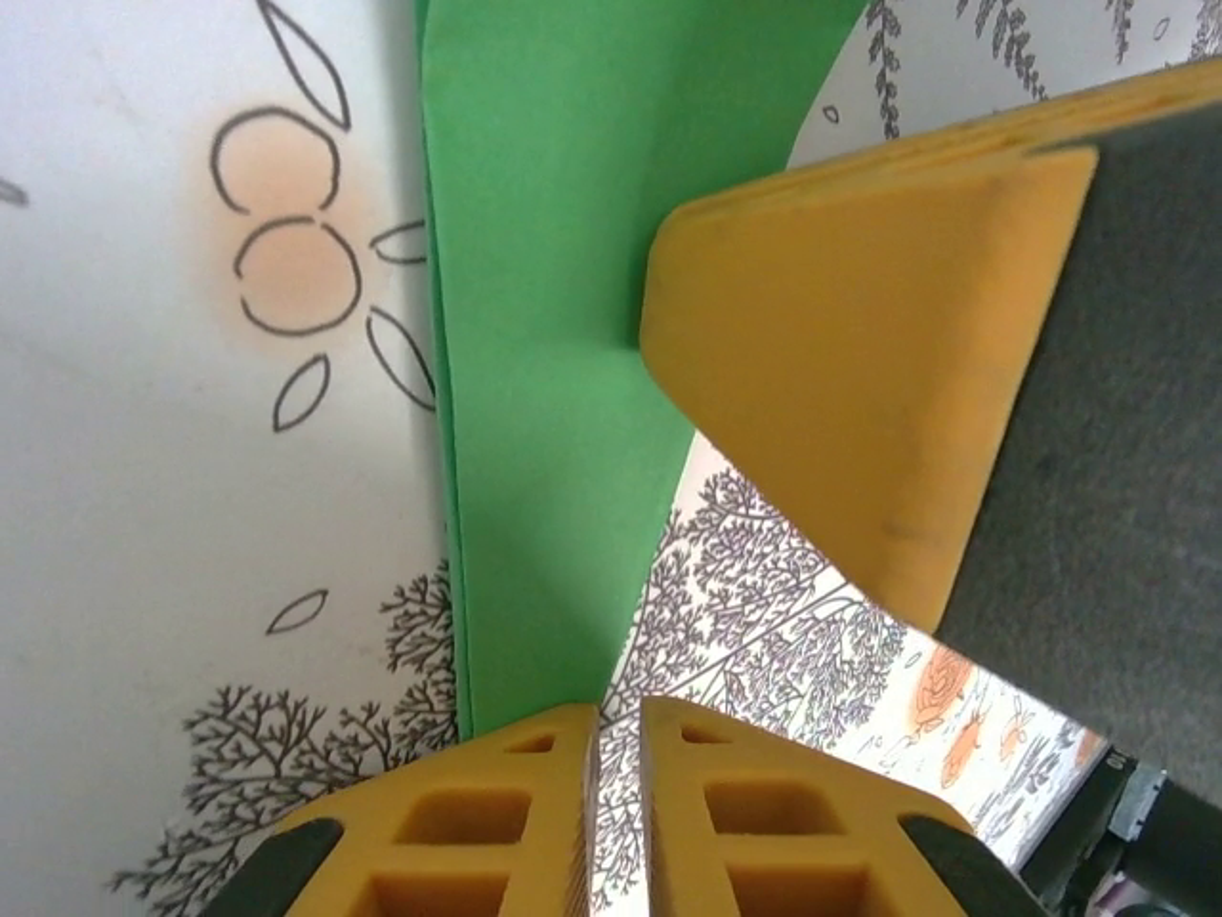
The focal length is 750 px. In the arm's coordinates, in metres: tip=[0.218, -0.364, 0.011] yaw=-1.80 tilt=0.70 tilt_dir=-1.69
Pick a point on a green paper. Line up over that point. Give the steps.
Green paper: at (579, 119)
Where the gripper would land: (599, 723)
Offset right in the picture ≈ -0.002 m
Offset up in the picture ≈ 0.070 m
Picture right, in the arm's axes = (cos(yaw), sin(yaw)) = (cos(-1.80), sin(-1.80)) = (-0.227, -0.974)
Picture up, in the arm's axes = (-sin(yaw), cos(yaw)) = (0.974, -0.227)
Move = offset right × picture right + offset up × picture up = -0.002 × (-0.227, -0.974) + 0.070 × (0.974, -0.227) = (0.069, -0.014) m
Target = tip + move = (0.218, -0.364) + (0.069, -0.014) = (0.287, -0.378) m
Distance to move = √(0.069² + (-0.014)²) = 0.070 m
Lined up before the move (within 0.02 m)? 0.070 ≥ 0.02, so no
